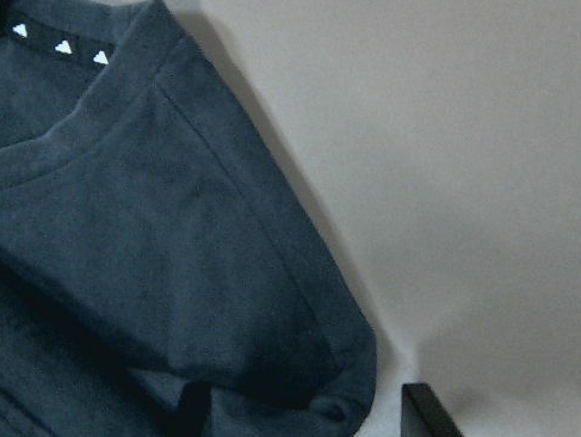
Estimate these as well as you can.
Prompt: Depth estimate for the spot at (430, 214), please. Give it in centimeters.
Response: approximately 15.8 cm

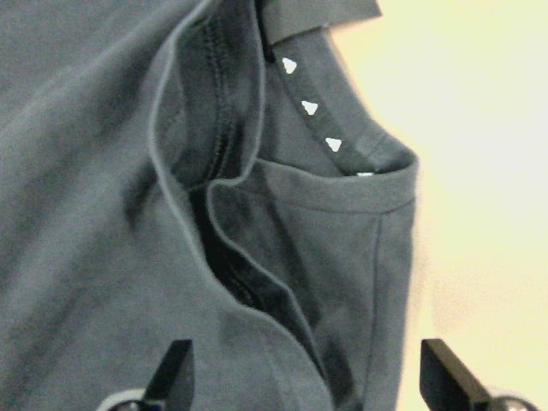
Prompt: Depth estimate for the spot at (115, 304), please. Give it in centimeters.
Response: approximately 19.7 cm

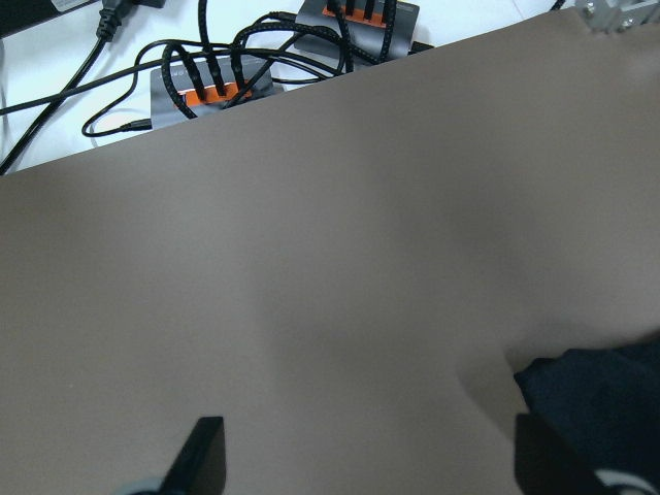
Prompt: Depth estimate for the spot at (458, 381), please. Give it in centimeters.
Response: approximately 25.8 cm

